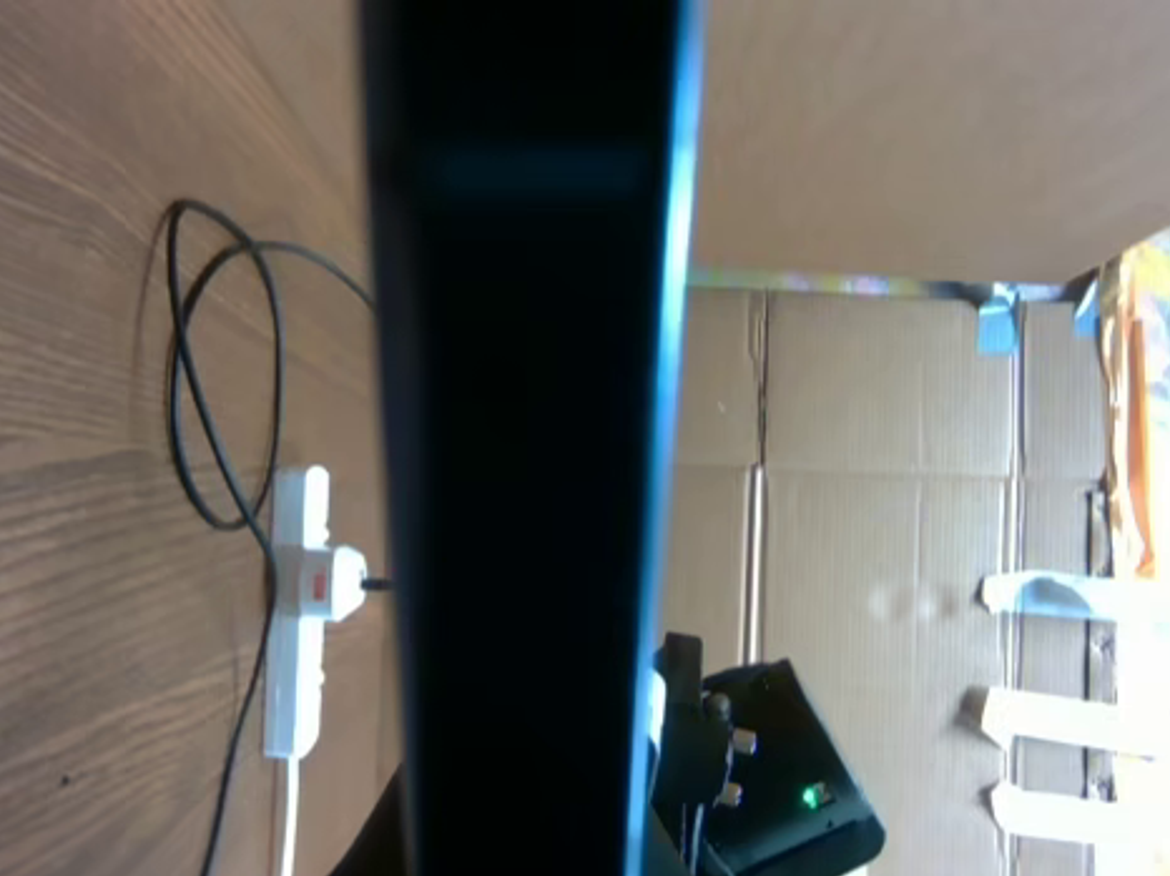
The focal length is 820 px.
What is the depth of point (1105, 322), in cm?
95.3
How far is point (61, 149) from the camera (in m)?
0.32
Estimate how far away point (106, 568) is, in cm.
36.3
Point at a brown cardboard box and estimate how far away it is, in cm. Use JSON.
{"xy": [925, 498], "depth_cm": 95.6}
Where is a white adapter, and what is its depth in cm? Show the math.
Position in the image: (317, 568)
Endpoints: (309, 750), (322, 467)
Span in pixels = √((322 − 309)² + (750 − 467)²) = 283 px
Actual span ≈ 20.8 cm
Depth = focal length × actual span ÷ span in pixels = 820 × 20.8 ÷ 283 = 60.3 cm
